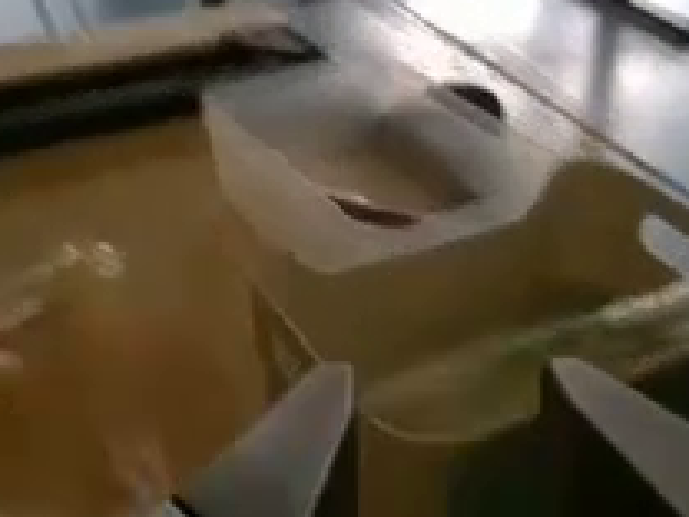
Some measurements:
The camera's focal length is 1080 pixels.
Give an estimate of the distance between the surface at 468,372 and the surface at 107,48. In centimetres, please.
~45.0cm.
Give an estimate of the distance between the surface at 134,498 and the surface at 435,87. In centimetres, please.
~34.8cm.
Give an estimate of the distance between the surface at 104,87 and the surface at 273,38. In centimetres, please.
~13.3cm.
Where along the depth axis is the surface at 107,48, counting from the camera? In centimetres, please.
~77.9cm.
distance camera the surface at 435,87
In centimetres, please.
~67.4cm.
From this vantage point, how far off is the surface at 134,498? In centimetres, please.
~42.8cm.
How much distance separates the camera from the surface at 273,38? In centimetres, please.
~78.5cm.
What distance is the surface at 104,87 from the camera at? In centimetres, please.
~72.8cm.
